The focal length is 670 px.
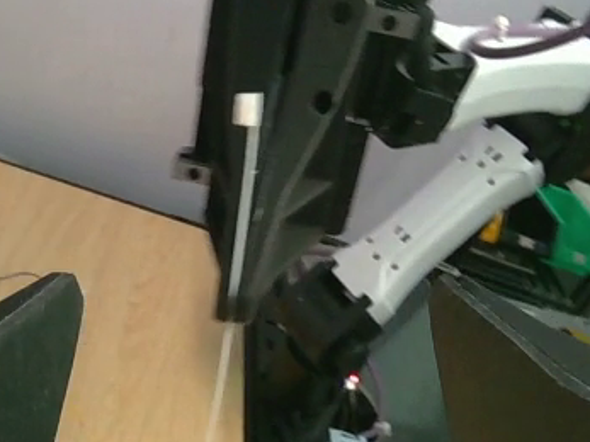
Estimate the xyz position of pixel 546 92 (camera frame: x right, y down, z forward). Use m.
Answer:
(0.179, -0.092, 0.486)

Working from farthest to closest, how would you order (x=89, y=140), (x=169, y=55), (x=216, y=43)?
(x=89, y=140), (x=169, y=55), (x=216, y=43)

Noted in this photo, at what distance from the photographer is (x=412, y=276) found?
0.578m

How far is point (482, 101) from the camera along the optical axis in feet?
1.447

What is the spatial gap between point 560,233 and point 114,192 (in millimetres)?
770

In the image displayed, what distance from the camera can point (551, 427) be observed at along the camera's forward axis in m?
0.088

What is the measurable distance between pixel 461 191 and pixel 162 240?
1.207ft

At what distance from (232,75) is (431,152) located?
0.696 metres

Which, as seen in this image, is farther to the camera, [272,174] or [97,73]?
[97,73]

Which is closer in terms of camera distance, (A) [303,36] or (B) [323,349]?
(A) [303,36]

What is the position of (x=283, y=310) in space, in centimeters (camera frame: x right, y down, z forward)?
(-1.1, 8.0, 60.1)

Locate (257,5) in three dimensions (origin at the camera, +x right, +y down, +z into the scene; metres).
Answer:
(-0.014, -0.078, 0.241)

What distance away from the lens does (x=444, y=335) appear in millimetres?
137

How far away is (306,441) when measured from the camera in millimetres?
619

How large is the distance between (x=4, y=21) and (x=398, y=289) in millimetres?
545

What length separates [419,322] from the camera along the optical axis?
88.2 centimetres

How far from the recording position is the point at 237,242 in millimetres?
221

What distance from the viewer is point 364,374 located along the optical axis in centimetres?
74.7

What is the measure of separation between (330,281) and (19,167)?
41.9 cm

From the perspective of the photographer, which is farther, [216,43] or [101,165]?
[101,165]

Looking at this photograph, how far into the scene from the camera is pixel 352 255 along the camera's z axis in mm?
591

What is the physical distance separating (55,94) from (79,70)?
0.149 ft

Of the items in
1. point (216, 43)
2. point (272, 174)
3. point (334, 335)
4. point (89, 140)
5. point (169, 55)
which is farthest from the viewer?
point (89, 140)
